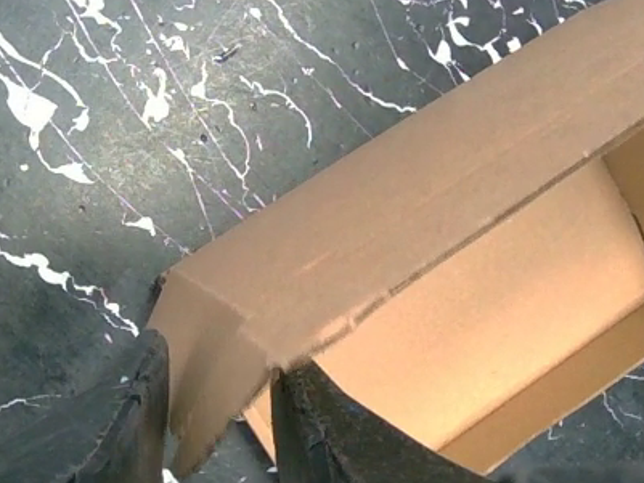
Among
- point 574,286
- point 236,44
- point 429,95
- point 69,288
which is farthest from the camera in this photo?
point 574,286

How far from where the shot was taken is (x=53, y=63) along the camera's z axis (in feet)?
0.848

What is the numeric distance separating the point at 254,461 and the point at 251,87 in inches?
6.05

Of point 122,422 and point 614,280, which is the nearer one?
point 122,422

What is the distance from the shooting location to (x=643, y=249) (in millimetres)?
337

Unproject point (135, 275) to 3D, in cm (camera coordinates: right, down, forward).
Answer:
(-7.4, 1.3, 26.8)

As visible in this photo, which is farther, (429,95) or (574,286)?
(574,286)

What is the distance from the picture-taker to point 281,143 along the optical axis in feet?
0.940

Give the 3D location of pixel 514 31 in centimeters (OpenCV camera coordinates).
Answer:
(8.3, -9.2, 32.0)

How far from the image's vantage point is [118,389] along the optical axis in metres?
0.105

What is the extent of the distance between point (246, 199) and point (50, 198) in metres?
0.077

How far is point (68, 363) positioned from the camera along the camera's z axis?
0.854ft

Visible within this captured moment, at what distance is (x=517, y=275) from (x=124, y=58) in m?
0.191

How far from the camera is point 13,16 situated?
0.832ft

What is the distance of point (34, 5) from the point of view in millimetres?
256

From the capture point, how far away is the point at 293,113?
0.288 metres

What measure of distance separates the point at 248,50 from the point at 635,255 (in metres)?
0.198

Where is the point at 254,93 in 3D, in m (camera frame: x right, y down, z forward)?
(-0.028, -0.060, 0.283)

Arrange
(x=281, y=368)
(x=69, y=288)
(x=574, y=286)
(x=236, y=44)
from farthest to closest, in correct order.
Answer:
1. (x=574, y=286)
2. (x=236, y=44)
3. (x=69, y=288)
4. (x=281, y=368)

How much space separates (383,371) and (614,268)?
11.9cm

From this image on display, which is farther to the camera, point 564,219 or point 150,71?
point 564,219

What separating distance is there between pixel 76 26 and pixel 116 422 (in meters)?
0.213

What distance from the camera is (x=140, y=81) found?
269mm
